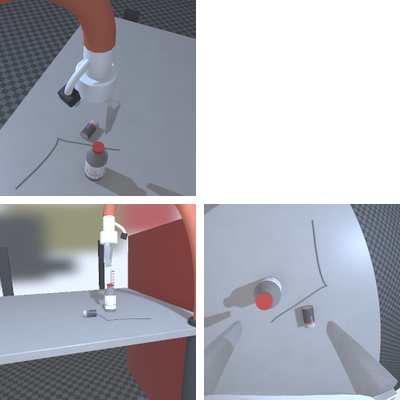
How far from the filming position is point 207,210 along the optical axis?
0.235 metres

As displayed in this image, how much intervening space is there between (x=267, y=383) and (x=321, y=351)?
278 millimetres

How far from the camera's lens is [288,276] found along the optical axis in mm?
341

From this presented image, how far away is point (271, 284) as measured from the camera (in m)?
0.240

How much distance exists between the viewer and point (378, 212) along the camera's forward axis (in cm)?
108.6

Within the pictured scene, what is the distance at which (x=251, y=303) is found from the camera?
348 millimetres

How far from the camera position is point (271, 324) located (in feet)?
1.236

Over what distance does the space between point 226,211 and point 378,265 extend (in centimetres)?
153.4

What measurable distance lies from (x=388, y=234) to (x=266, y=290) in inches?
67.72

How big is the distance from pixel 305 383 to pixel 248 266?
0.521 m

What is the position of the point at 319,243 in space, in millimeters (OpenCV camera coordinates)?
(51, -162, 326)

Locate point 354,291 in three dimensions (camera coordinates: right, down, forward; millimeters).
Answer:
(169, -35, 385)

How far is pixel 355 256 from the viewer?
1.155 feet

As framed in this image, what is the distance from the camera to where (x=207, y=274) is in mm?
298

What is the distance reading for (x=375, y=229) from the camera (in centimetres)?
114.9

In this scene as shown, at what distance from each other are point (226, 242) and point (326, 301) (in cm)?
34.2

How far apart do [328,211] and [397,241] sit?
1.617 meters

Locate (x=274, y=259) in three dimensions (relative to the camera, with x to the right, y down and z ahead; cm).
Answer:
(-7.3, -11.4, 32.2)
